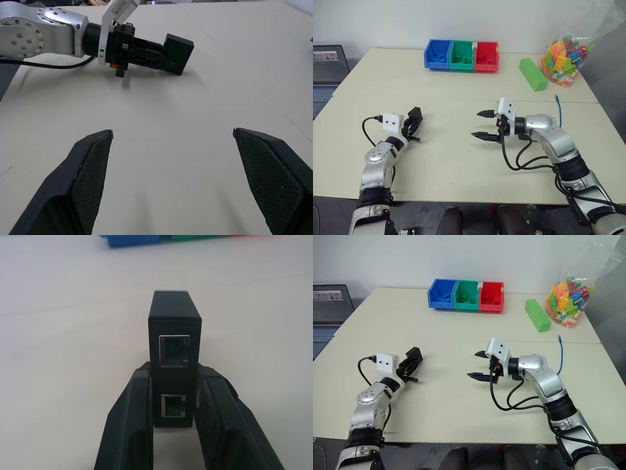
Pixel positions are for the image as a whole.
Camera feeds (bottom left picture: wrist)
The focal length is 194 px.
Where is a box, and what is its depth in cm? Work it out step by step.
Pixel: (174, 328)
Edges: (150, 359), (198, 359)
Span in pixels = 198 - 150 = 48 px
Real span ~ 2.0 cm
Depth = focal length * real span / span in pixels = 194 * 2.0 / 48 = 8.1 cm
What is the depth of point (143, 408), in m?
0.063
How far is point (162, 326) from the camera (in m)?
0.075
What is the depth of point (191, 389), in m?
0.084
